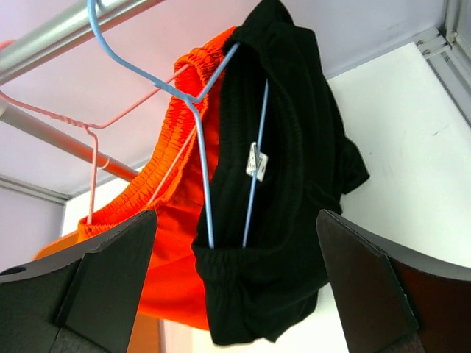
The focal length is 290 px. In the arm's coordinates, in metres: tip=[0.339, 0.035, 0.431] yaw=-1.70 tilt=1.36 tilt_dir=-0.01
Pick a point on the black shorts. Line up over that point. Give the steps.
Black shorts: pixel (287, 191)
Spot straight below the gripper: (356, 289)
Error right in the image: about -0.025 m
Error up in the image: about 0.085 m
Image right, in the arm's axes = (cos(yaw), sin(yaw)) = (cos(-1.70), sin(-1.70)) = (-0.129, -0.992)
Image up, in the arm's axes = (-sin(yaw), cos(yaw)) = (0.992, -0.129)
Move = error right * image right + error up * image up = -0.025 * (-0.129, -0.992) + 0.085 * (0.992, -0.129) = (0.088, 0.014) m
Goal = tip + move = (0.339, 0.035) + (0.088, 0.014) = (0.427, 0.049) m
Distance to move = sqrt(0.088^2 + 0.014^2) = 0.089 m
Lined up already (within 0.02 m)? 0.089 >= 0.02, so no
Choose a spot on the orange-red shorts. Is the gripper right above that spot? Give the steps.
Orange-red shorts: pixel (165, 243)
Spot straight below the gripper: (356, 289)
Error right in the image: about -0.226 m
Error up in the image: about 0.057 m
Image right, in the arm's axes = (cos(yaw), sin(yaw)) = (cos(-1.70), sin(-1.70)) = (-0.129, -0.992)
Image up, in the arm's axes = (-sin(yaw), cos(yaw)) = (0.992, -0.129)
Move = error right * image right + error up * image up = -0.226 * (-0.129, -0.992) + 0.057 * (0.992, -0.129) = (0.086, 0.217) m
Goal = tip + move = (0.339, 0.035) + (0.086, 0.217) = (0.425, 0.252) m
Distance to move = sqrt(0.086^2 + 0.217^2) = 0.233 m
Lined up (within 0.02 m)? 0.233 >= 0.02, so no
